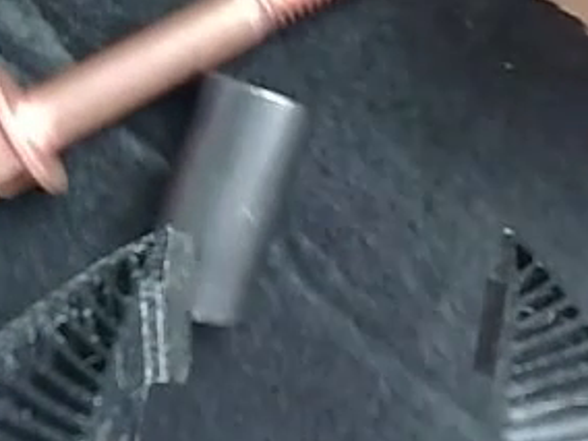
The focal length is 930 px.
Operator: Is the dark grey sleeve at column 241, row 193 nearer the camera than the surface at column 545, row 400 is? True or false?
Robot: False.
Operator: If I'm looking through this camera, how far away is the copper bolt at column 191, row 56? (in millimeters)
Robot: 134 mm.
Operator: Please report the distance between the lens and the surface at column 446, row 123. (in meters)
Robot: 0.145 m.
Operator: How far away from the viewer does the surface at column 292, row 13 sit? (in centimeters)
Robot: 13.5 cm.
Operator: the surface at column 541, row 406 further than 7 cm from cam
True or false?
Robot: True.
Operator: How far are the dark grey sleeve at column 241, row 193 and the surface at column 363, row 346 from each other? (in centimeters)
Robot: 3.6 cm.
